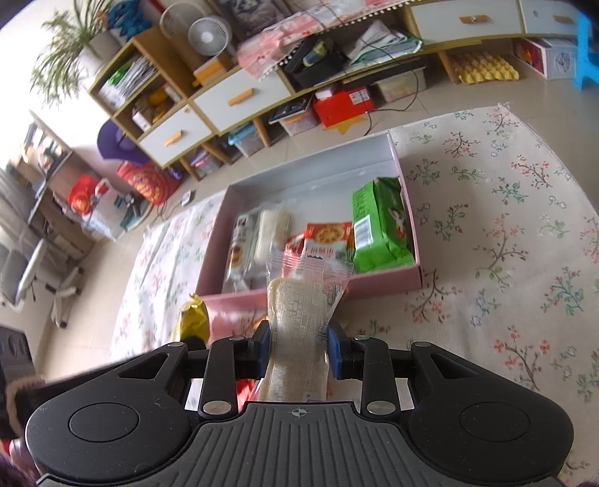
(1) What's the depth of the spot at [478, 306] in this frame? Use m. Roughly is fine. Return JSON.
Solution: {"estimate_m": 0.21}
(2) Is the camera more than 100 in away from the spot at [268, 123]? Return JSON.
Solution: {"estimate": false}
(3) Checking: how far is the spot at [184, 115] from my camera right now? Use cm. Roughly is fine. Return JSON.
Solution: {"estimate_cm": 102}
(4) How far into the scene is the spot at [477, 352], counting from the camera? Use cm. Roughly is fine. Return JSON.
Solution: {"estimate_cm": 19}
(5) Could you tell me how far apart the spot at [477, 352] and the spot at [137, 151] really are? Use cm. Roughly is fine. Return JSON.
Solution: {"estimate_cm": 159}
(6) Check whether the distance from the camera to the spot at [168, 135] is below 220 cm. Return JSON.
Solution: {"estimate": true}
